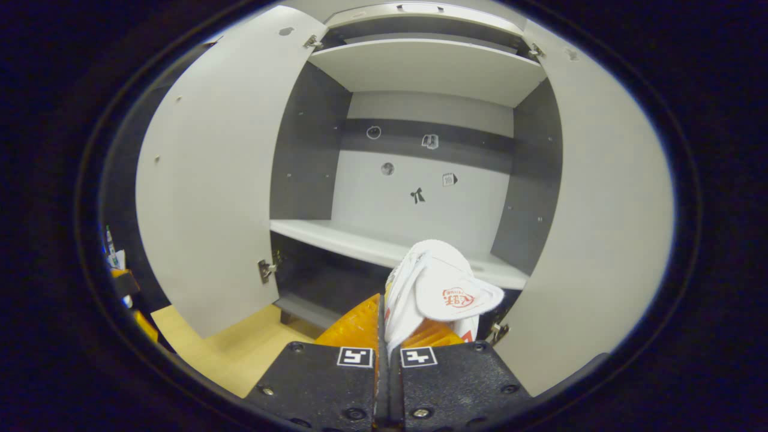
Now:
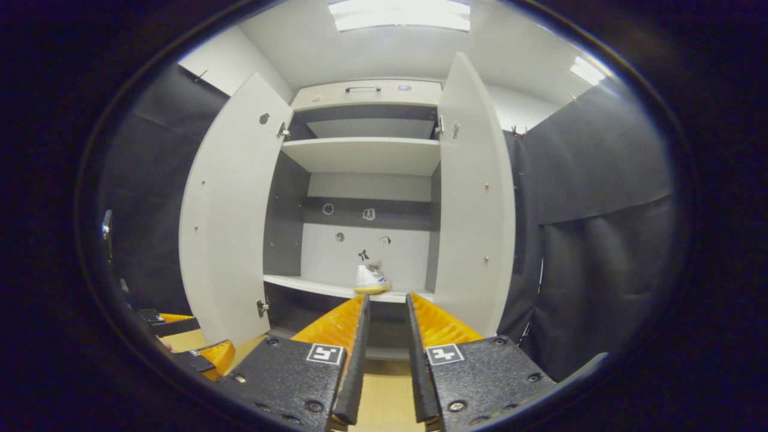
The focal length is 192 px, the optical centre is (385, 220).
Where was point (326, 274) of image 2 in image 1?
[366, 218]
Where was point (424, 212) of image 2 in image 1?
[504, 149]
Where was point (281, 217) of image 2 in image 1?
[307, 142]
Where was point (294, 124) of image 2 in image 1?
[329, 40]
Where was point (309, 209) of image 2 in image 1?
[348, 132]
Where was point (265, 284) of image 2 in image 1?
[273, 236]
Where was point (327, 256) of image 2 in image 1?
[369, 193]
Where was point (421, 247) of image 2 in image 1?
[496, 193]
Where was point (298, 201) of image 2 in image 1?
[333, 122]
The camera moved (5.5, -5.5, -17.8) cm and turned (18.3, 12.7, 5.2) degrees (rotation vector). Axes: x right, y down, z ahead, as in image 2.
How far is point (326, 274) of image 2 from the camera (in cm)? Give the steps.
Same point in image 1: (366, 218)
Lens distortion: too large to triangulate
Depth by eye ≈ 69.4 cm
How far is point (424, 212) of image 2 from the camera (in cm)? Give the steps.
Same point in image 1: (504, 149)
Lens distortion: too large to triangulate
Depth by eye ≈ 69.2 cm
